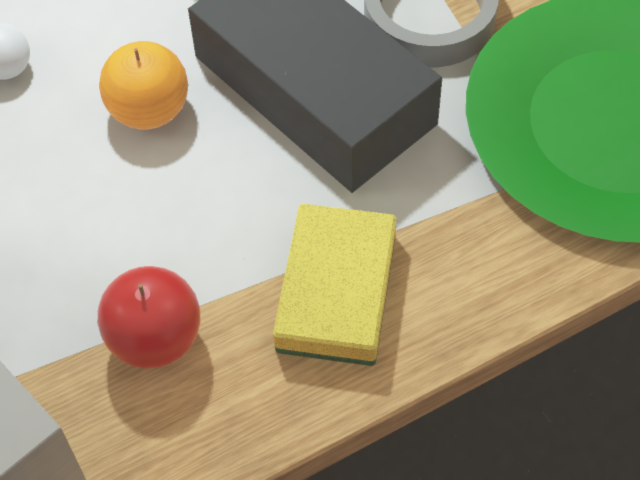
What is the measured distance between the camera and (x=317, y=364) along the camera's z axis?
2.674ft

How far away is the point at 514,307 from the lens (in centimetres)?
83.3

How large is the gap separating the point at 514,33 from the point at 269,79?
18.9cm

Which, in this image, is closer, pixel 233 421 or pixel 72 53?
pixel 233 421

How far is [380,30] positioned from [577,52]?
15.2 centimetres

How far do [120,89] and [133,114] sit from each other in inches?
0.75

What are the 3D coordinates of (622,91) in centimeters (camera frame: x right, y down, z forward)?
(21.3, -10.5, 91.6)

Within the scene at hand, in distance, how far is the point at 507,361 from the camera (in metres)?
0.827

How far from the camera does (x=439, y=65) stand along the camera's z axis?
3.063 ft

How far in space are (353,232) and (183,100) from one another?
0.157 meters

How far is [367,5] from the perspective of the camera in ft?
3.069

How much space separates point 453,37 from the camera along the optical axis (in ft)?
3.013

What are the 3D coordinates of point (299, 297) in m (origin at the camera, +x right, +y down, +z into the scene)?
(-0.013, 0.036, 0.811)

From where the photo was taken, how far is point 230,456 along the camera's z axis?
0.785m

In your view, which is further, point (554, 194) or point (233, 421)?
point (554, 194)

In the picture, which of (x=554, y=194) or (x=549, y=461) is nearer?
(x=554, y=194)

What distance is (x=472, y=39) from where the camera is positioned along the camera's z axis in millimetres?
922
